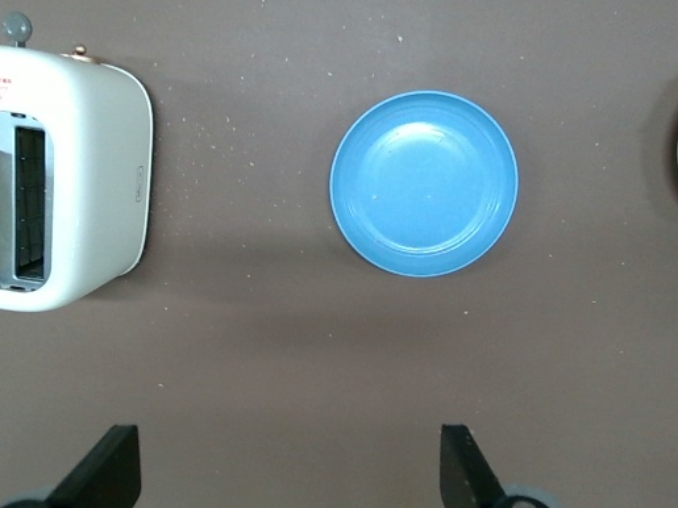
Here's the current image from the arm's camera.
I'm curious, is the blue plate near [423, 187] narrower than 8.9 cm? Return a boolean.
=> false
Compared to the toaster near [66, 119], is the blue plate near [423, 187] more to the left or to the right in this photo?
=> right
